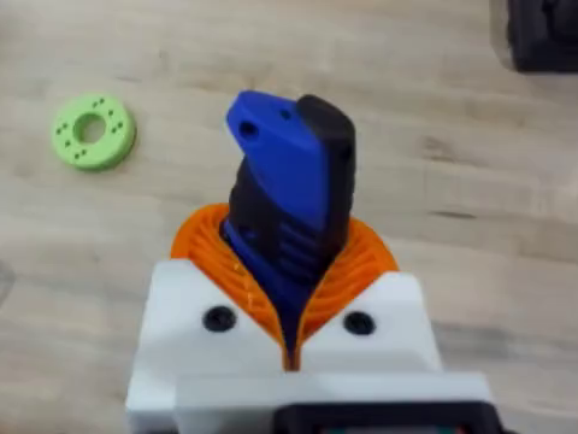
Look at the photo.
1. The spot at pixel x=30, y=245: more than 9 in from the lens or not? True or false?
True.
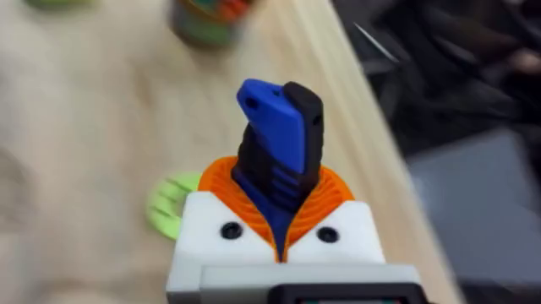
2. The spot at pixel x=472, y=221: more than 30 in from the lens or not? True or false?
True.
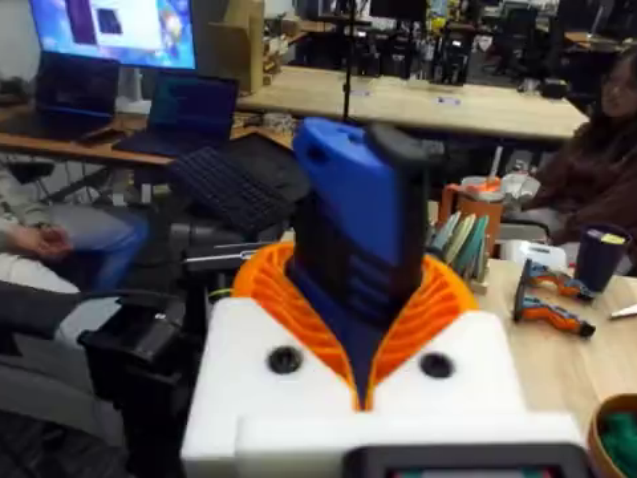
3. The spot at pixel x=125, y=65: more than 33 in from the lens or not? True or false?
True.
